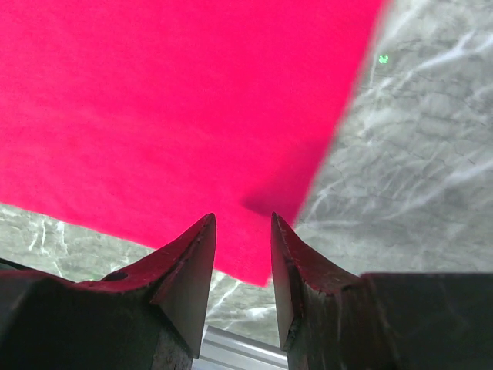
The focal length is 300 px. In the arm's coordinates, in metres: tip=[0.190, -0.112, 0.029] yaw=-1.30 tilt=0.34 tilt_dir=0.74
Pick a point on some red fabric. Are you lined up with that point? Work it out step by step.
Red fabric: at (152, 115)
Going straight down, the gripper lands at: (249, 197)
Gap right in the image ≈ -0.047 m
Gap up in the image ≈ 0.045 m
Image right, in the arm's axes = (cos(yaw), sin(yaw)) = (cos(-1.30), sin(-1.30)) = (0.267, -0.964)
Image up, in the arm's axes = (-sin(yaw), cos(yaw)) = (0.964, 0.267)
Move = gap right × image right + gap up × image up = -0.047 × (0.267, -0.964) + 0.045 × (0.964, 0.267) = (0.031, 0.057) m
New position = tip + move = (0.190, -0.112) + (0.031, 0.057) = (0.221, -0.055) m
Length of the move = √(0.031² + 0.057²) = 0.065 m
Lined up (within 0.02 m)? 0.065 ≥ 0.02, so no
